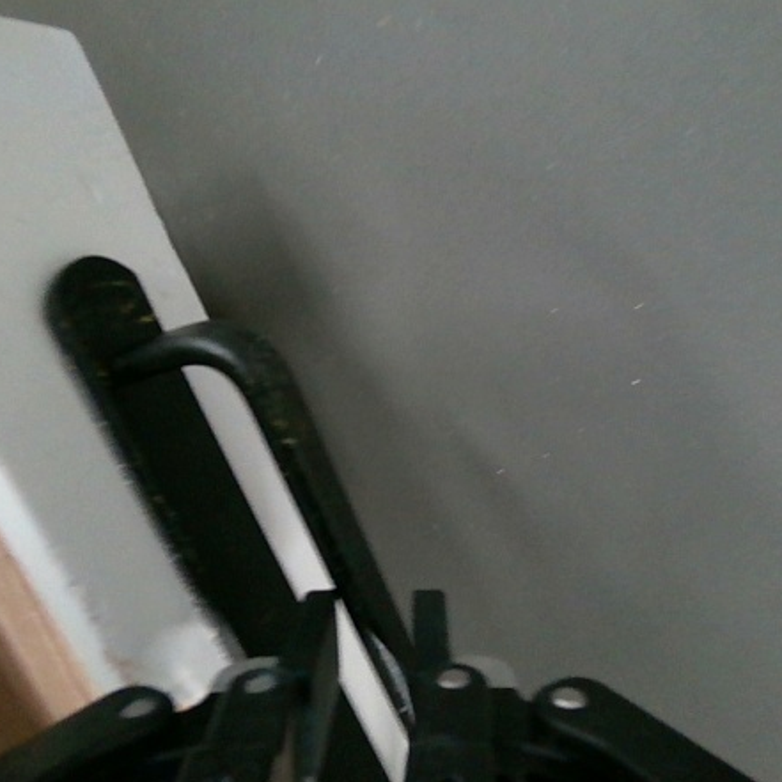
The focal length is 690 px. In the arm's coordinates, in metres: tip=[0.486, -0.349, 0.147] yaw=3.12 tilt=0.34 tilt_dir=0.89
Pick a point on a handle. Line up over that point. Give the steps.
Handle: pixel (275, 447)
Spot straight below the gripper: (379, 661)
Offset right in the image: about -0.021 m
Offset up in the image: about 0.054 m
Image right, in the arm's axes = (cos(yaw), sin(yaw)) = (cos(3.12), sin(3.12)) = (-1.000, 0.022)
Image up, in the arm's axes = (-sin(yaw), cos(yaw)) = (-0.022, -1.000)
Move = offset right * image right + offset up * image up = -0.021 * (-1.000, 0.022) + 0.054 * (-0.022, -1.000) = (0.020, -0.054) m
New position = tip + move = (0.486, -0.349) + (0.020, -0.054) = (0.506, -0.403) m
Length of the move = sqrt(0.020^2 + (-0.054)^2) = 0.058 m
Already lined up (within 0.02 m)? 0.058 >= 0.02, so no
